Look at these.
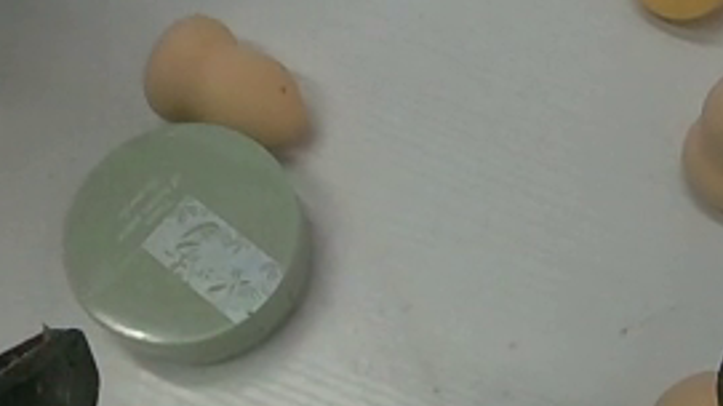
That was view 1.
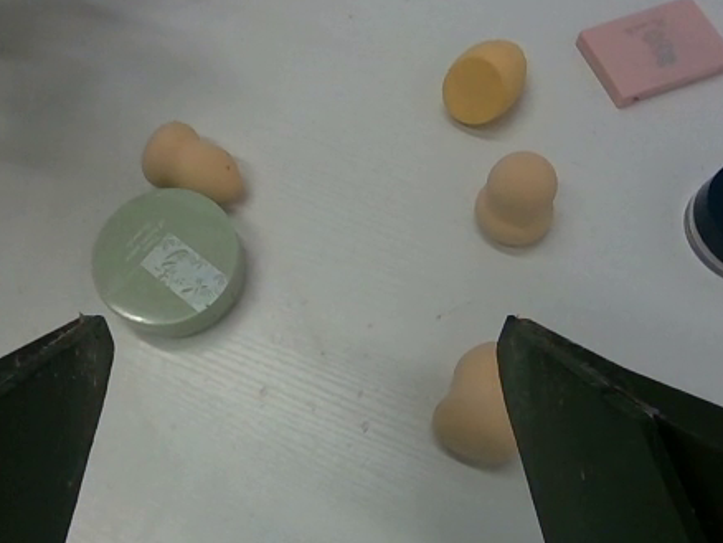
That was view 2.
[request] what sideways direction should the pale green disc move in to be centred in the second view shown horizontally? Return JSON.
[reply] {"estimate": "right"}
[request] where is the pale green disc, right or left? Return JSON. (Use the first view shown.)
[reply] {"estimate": "left"}
